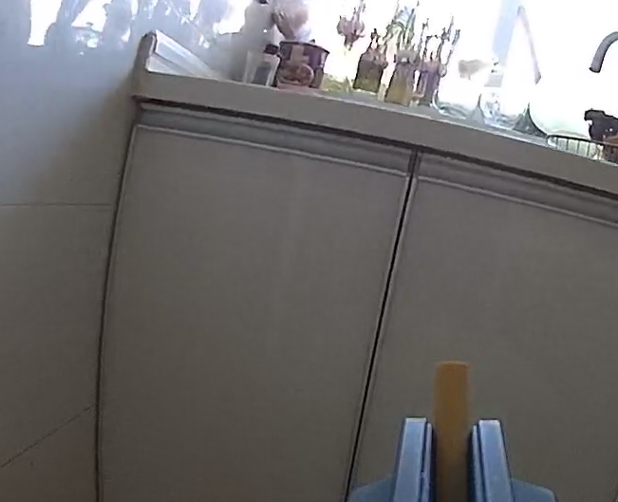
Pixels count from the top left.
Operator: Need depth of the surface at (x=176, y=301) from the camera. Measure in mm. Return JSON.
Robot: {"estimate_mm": 750}
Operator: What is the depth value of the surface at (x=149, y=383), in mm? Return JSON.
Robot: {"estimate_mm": 759}
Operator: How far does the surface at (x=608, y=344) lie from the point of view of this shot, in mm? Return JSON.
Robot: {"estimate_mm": 703}
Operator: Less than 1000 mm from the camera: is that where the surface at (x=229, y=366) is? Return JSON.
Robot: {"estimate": true}
